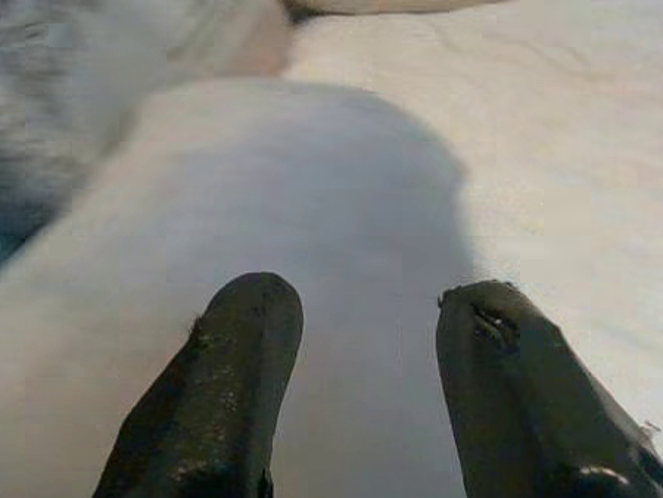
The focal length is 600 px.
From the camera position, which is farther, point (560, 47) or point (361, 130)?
point (560, 47)

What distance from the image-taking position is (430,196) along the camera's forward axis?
1.061 feet

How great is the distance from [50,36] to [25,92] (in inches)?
2.30

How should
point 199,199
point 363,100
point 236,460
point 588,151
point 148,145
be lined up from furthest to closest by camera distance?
point 588,151
point 363,100
point 148,145
point 199,199
point 236,460

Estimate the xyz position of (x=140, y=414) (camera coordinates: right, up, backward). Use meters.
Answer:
(-0.021, -0.019, -0.066)

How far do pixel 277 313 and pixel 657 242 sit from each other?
473mm

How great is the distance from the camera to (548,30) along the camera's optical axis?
0.960m

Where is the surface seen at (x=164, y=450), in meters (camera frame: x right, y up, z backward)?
(-0.017, -0.021, -0.060)

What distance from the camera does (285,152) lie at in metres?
0.295

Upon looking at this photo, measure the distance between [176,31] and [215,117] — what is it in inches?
11.52

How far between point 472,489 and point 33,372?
0.151 meters

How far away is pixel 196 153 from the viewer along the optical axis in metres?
0.288

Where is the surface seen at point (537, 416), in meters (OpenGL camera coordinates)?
(0.022, -0.018, -0.065)

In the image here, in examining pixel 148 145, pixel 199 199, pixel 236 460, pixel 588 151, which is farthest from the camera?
pixel 588 151

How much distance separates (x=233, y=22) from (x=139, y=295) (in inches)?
24.32

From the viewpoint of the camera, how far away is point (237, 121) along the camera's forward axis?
31.9 centimetres

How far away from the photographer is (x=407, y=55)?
0.909m

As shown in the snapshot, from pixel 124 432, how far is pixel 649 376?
0.369 metres

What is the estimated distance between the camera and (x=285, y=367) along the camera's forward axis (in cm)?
8.3

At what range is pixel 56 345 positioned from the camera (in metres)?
0.190

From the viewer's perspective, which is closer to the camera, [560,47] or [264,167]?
[264,167]

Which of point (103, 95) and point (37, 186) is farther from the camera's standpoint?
point (103, 95)

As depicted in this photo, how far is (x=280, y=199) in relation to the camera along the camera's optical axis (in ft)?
0.862
